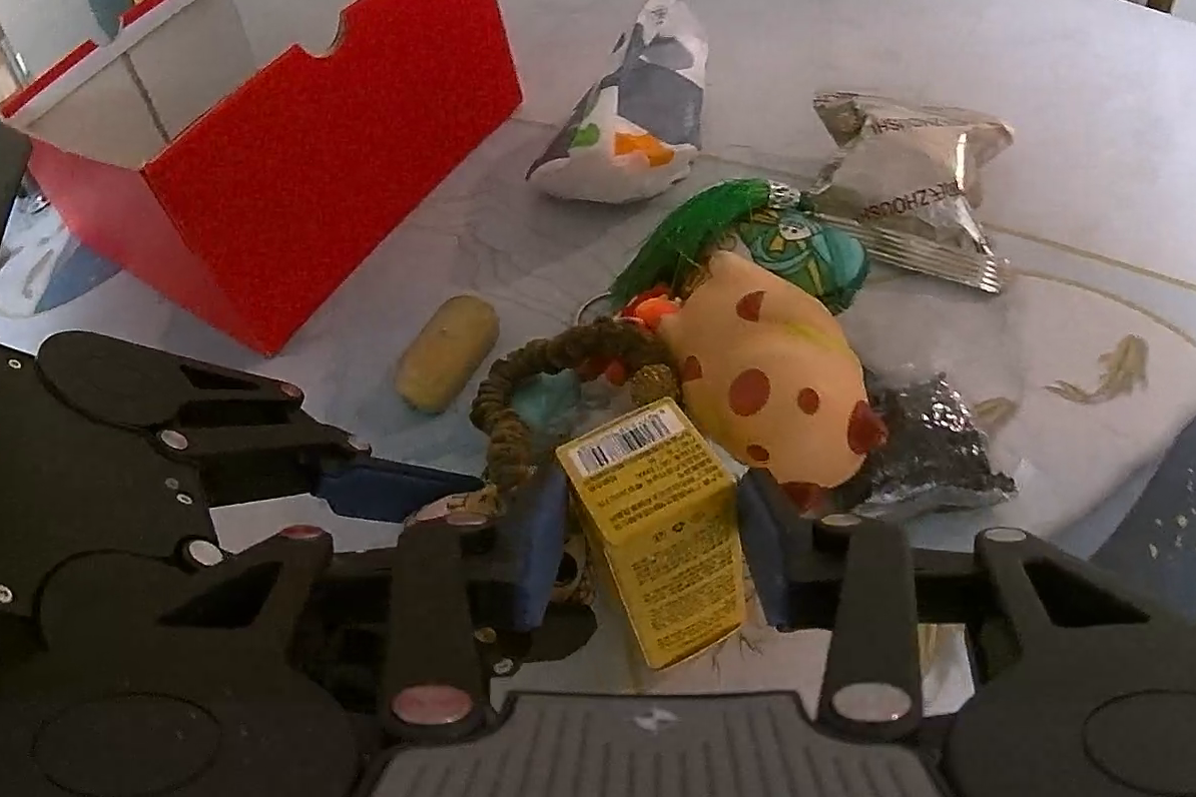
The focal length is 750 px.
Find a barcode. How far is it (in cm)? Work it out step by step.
Pixel: (651, 426)
Endpoints: (578, 465), (674, 415)
Span in pixels = sqrt((674 - 578)^2 + (465 - 415)^2) = 108 px
True span ≈ 1.9 cm
Depth = focal length * true span / span in pixels = 750 * 1.9 / 108 = 13.2 cm
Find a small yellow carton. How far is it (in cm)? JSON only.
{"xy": [651, 489], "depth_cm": 12.1}
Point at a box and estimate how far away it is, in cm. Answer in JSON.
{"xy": [239, 168], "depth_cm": 25.9}
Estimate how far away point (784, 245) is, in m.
0.241
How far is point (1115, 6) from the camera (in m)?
0.423
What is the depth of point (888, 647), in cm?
6.3
